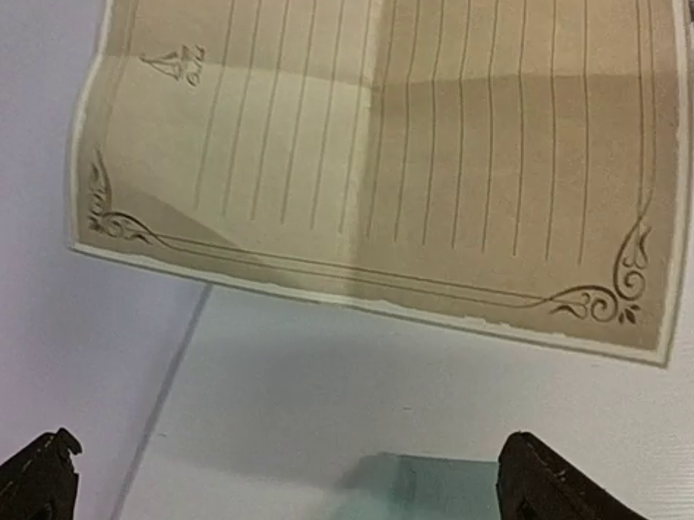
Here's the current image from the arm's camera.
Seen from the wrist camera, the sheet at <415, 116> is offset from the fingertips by 0.052 metres right.
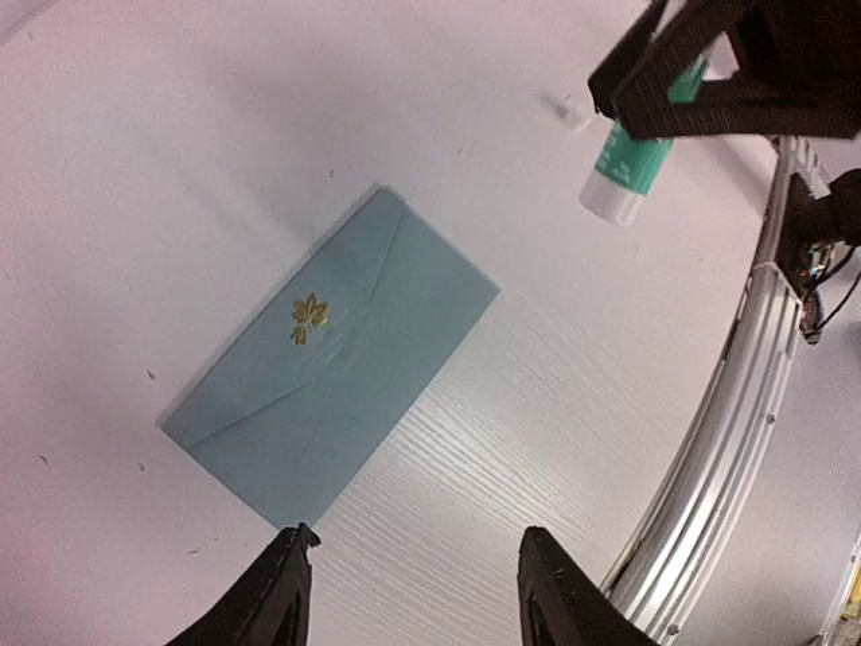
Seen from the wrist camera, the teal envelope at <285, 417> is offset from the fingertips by 0.081 metres left.
